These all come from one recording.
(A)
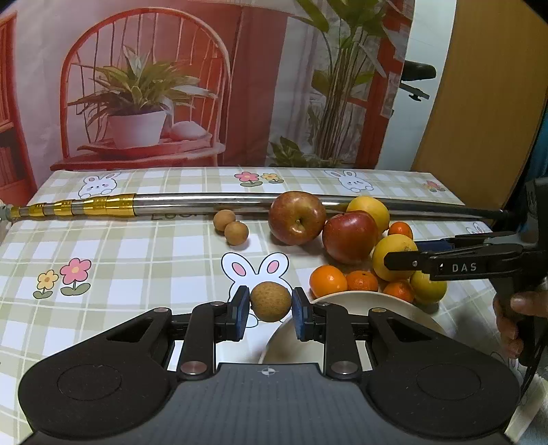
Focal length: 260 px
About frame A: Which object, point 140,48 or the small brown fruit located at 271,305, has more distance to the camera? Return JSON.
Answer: {"result": "point 140,48"}
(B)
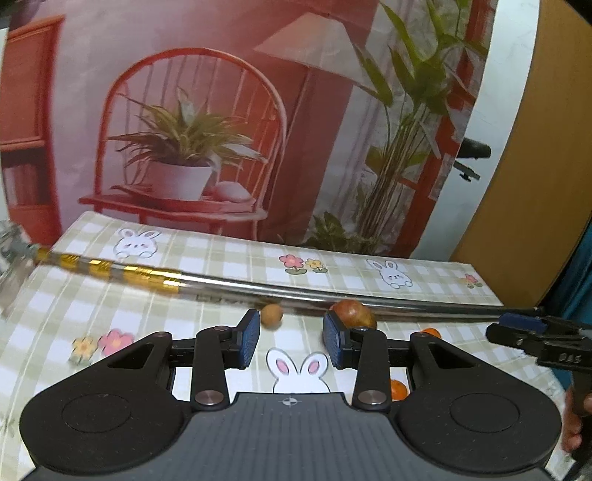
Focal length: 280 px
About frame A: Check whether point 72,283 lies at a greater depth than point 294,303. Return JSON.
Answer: {"result": true}
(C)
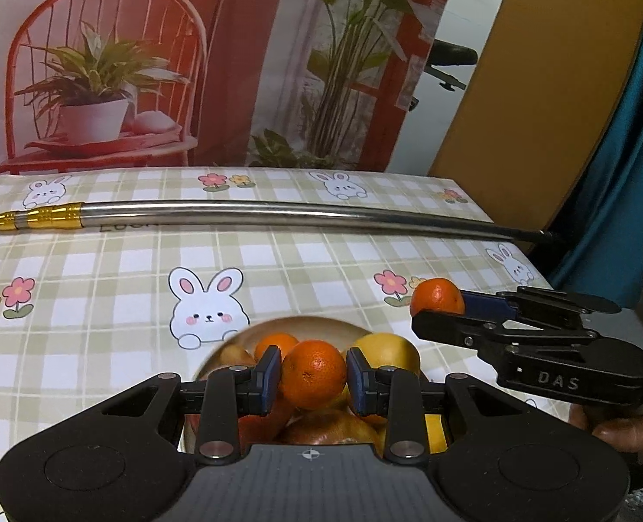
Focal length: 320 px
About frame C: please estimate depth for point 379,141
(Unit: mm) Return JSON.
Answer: {"result_mm": 715}
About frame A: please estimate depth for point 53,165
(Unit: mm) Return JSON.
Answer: {"result_mm": 437}
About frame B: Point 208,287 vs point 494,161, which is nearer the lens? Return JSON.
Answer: {"result": "point 208,287"}
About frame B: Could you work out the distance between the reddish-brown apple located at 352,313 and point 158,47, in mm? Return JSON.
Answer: {"result_mm": 527}
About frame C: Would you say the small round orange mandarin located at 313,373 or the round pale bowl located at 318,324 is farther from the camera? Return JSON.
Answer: {"result": "round pale bowl"}
